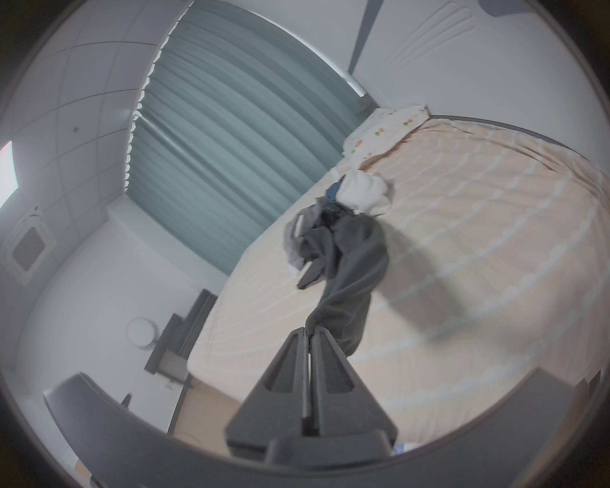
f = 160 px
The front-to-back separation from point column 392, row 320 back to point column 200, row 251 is 2.490 meters.
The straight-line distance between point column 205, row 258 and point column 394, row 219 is 3.240 meters.
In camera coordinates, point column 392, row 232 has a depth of 0.345 meters.
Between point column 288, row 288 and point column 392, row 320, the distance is 0.388 meters.
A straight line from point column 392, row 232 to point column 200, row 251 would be 3.172 meters long.
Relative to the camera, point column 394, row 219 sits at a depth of 0.364 meters.
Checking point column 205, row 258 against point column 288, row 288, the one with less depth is point column 288, row 288.
